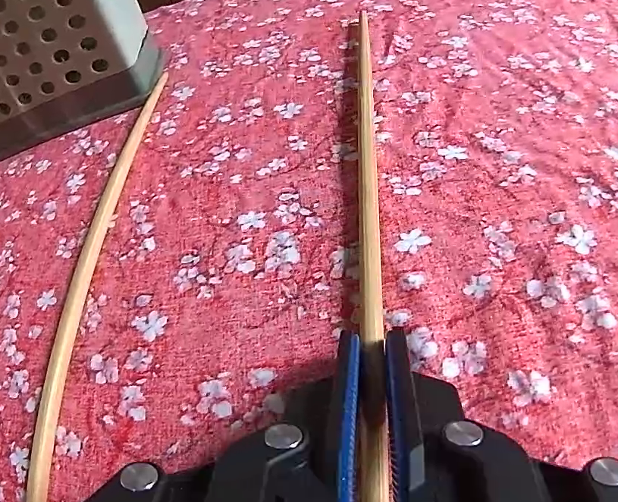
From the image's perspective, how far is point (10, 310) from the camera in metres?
0.175

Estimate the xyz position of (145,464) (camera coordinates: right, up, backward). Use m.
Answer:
(-0.030, -0.038, -0.074)

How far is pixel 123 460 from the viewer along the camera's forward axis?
129 millimetres

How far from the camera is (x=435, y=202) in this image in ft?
0.519

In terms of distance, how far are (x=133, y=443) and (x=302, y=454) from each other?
0.079m

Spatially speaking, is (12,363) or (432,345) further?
(12,363)

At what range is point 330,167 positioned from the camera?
0.179m

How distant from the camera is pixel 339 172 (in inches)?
6.96

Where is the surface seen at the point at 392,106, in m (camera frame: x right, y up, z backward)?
(0.035, 0.063, -0.194)

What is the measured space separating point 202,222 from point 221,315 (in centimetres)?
4.3

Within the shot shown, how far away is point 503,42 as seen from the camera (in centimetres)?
20.9

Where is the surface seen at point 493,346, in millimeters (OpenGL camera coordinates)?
(52, -28, -124)

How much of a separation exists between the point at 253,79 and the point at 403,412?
192 millimetres

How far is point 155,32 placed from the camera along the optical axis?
0.294 metres

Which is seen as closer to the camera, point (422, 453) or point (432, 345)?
point (422, 453)

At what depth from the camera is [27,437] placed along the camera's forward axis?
0.456 feet

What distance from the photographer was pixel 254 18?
271 mm

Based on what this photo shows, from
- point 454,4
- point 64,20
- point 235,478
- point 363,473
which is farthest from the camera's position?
point 454,4

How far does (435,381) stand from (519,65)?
0.170m

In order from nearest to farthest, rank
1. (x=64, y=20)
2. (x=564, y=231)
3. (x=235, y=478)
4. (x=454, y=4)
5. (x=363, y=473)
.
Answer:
(x=235, y=478), (x=363, y=473), (x=564, y=231), (x=64, y=20), (x=454, y=4)

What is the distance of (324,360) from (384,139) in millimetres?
94

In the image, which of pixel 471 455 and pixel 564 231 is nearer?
pixel 471 455

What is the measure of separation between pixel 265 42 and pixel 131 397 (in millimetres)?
201
